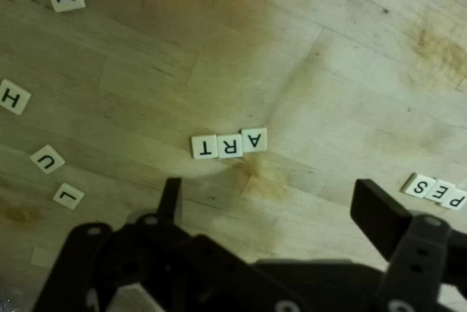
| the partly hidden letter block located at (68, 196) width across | 0.7 in. |
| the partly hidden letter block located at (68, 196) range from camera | 10.1 in. |
